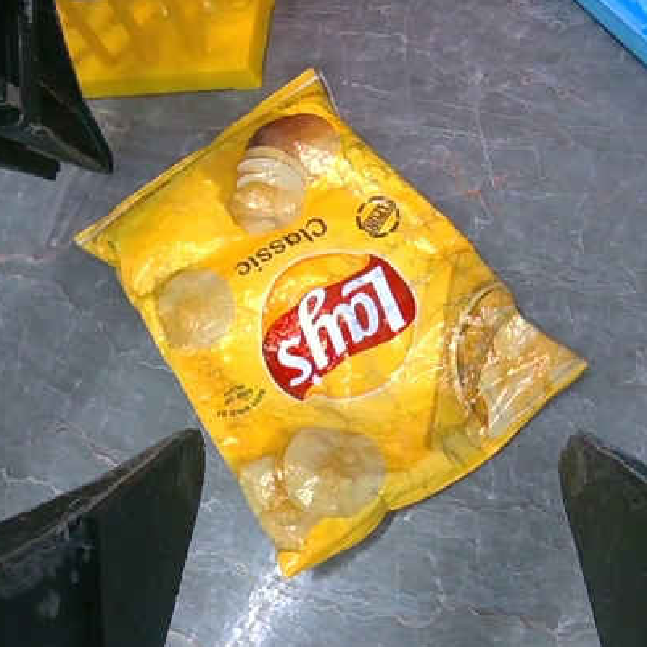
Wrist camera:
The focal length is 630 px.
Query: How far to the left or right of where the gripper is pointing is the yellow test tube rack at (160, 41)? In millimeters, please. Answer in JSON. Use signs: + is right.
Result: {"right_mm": -145}
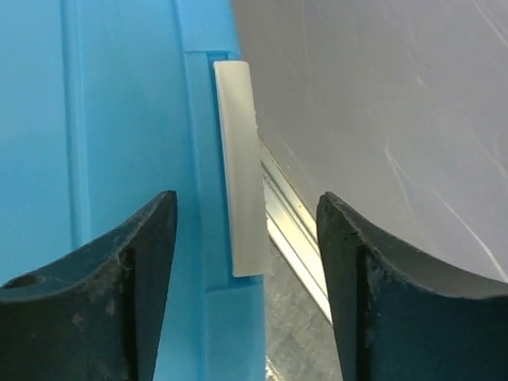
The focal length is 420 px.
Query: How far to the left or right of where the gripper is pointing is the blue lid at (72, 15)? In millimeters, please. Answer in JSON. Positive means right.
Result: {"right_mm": -63}
